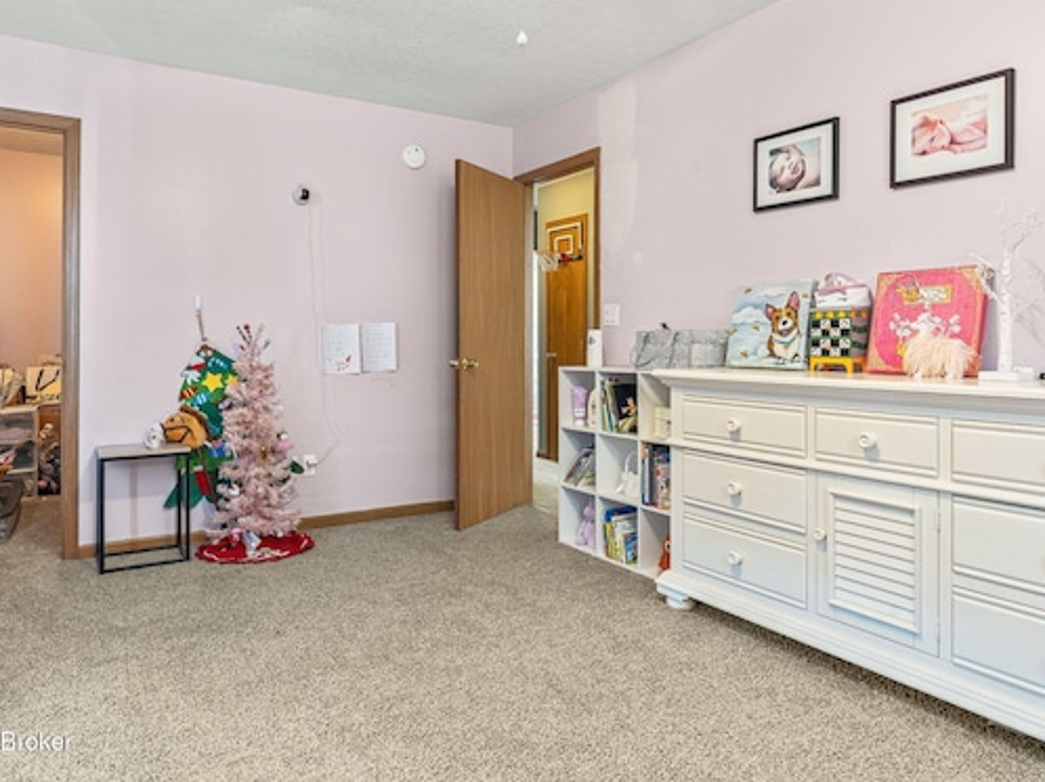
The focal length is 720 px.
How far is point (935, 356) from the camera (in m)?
2.209
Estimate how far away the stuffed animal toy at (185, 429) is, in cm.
362.1
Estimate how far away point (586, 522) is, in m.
3.666
